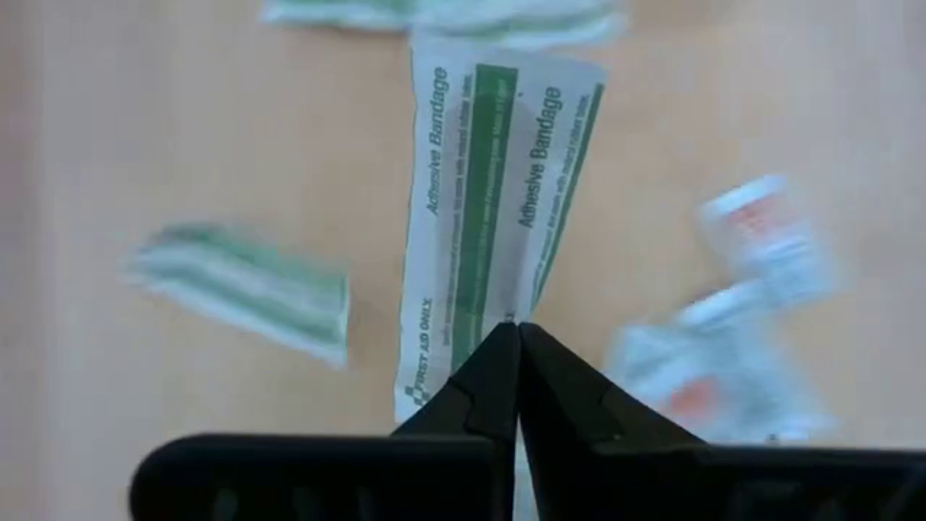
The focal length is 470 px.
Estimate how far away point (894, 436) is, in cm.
17.8
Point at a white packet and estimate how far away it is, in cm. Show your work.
Position in the image: (763, 239)
Opposite edges: (735, 188), (798, 304)
Size in pixels = √((798 − 735)² + (304 − 188)²) = 132 px
Real size ≈ 5.1 cm
Distance = focal length × real size ÷ size in pixels = 470 × 5.1 ÷ 132 = 18.2 cm
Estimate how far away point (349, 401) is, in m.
0.164
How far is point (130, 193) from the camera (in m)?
0.167
